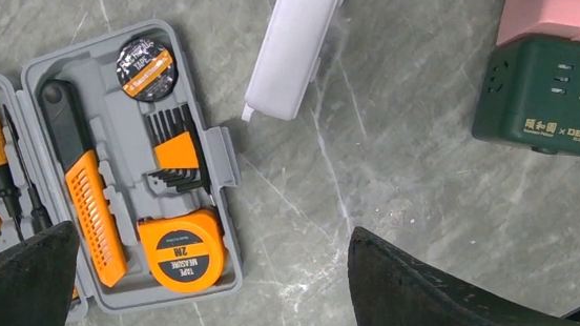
<question>If an object at the centre and the dark green cube adapter were listed from left to right, would the dark green cube adapter be listed after or before the centre object?</question>
<answer>after</answer>
<question>To line up the gripper with the dark green cube adapter, which way, left or right, should the gripper be moved in the camera's view?</question>
<answer>right</answer>
<question>Which side of the frame, left or right, is free of the grey tool case at pixel x=141, y=198?</question>
<answer>right</answer>
